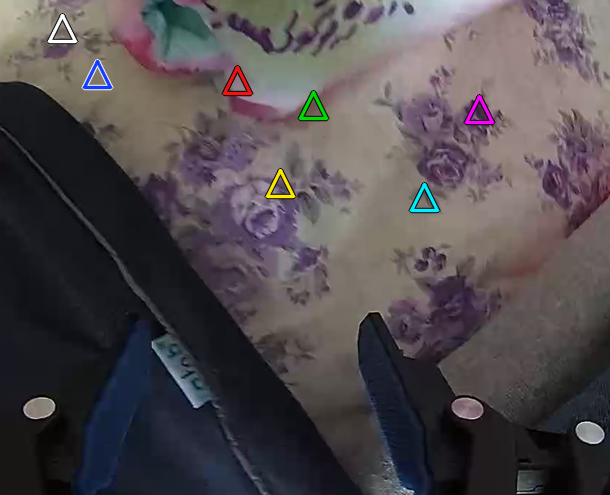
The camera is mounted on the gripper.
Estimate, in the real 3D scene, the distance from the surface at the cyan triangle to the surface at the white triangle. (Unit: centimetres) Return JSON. {"value_cm": 18}
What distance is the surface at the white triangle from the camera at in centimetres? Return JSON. {"value_cm": 17}
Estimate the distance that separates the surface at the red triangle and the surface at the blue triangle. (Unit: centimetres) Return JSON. {"value_cm": 8}
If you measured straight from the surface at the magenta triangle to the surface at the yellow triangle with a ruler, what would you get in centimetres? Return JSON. {"value_cm": 9}
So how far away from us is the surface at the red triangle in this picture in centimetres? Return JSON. {"value_cm": 12}
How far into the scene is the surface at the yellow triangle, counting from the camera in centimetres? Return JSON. {"value_cm": 16}
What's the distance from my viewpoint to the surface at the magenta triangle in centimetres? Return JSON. {"value_cm": 17}
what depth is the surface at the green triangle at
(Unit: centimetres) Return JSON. {"value_cm": 16}
